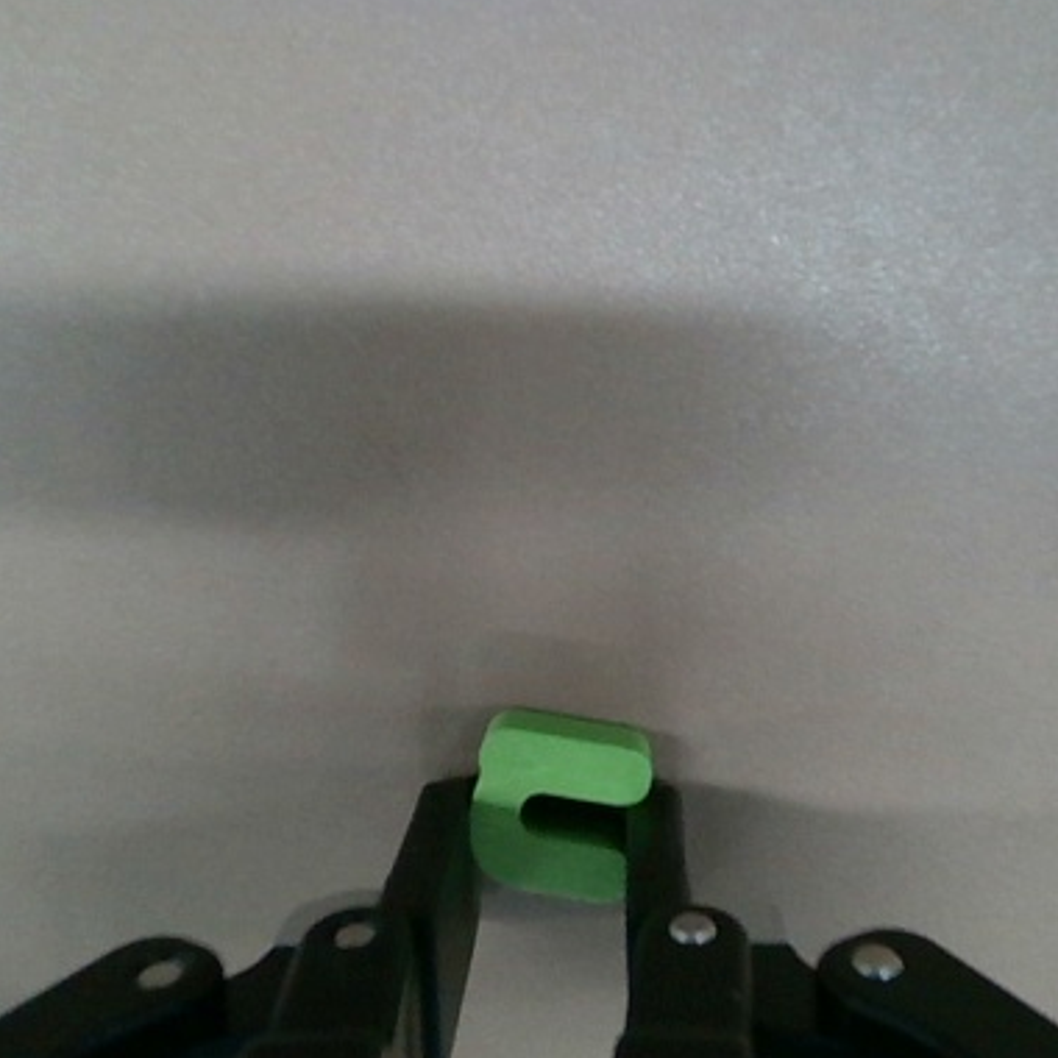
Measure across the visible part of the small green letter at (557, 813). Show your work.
Physical size ~ 2.4 cm
Opposite edges: (545, 891), (574, 715)
Size in pixels = sqrt((574 - 545)**2 + (891 - 715)**2) = 178 px
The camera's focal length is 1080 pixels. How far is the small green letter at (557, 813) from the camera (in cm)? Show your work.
Depth = focal length * physical size / size in pixels = 1080 * 2.4 / 178 = 14.6 cm
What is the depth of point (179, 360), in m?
0.15
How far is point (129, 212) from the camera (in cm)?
14.6
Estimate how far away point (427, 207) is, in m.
0.15
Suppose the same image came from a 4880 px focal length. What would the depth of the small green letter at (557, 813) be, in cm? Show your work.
Depth = focal length * physical size / size in pixels = 4880 * 2.4 / 178 = 65.8 cm
